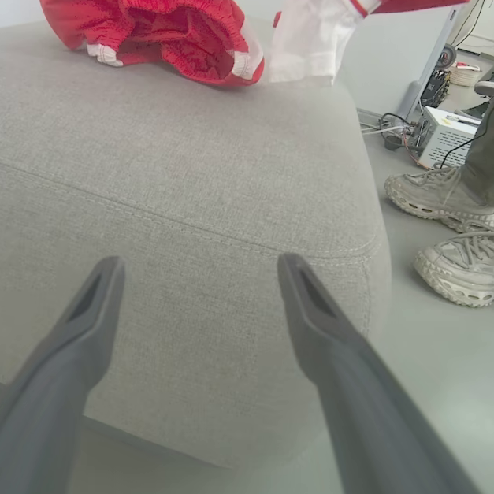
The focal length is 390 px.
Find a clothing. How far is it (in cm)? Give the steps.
Location: (135, 3)
Opposite edges: (43, 11), (241, 11)
Span in pixels = 241 - 43 = 198 px
True span: about 18.6 cm
Distance from the camera = focal length * true span / span in pixels = 390 * 18.6 / 198 = 36.6 cm
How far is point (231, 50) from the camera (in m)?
0.362
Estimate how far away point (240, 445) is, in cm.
31.8
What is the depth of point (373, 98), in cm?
149.3
